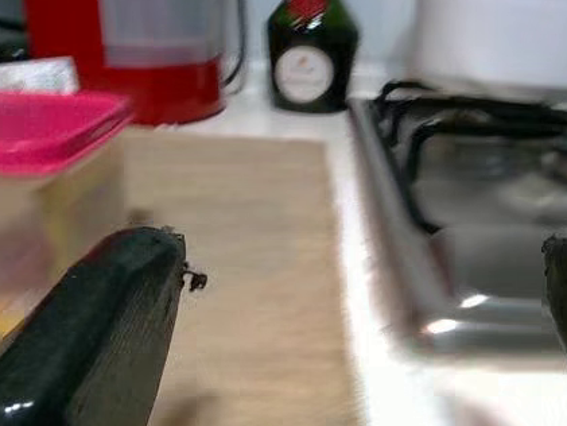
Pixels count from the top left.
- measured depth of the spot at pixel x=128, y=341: 7.5 cm
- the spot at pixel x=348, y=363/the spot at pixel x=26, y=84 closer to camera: The spot at pixel x=348, y=363
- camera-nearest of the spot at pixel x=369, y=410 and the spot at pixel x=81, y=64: The spot at pixel x=369, y=410
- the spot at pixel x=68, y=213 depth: 17.9 cm
